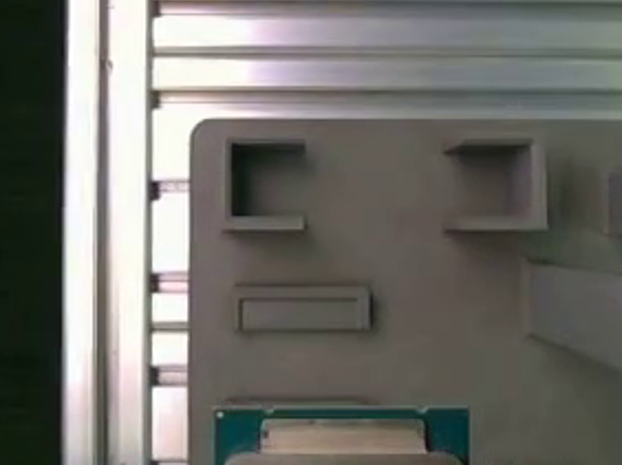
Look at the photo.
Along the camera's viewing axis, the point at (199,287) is 37 centimeters out.
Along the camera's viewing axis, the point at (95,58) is 37 centimeters out.
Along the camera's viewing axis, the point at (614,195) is 37 centimeters out.
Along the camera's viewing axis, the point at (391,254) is 38 centimeters out.
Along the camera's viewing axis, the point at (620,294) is 26 centimeters out.
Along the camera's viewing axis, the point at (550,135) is 38 centimeters out.
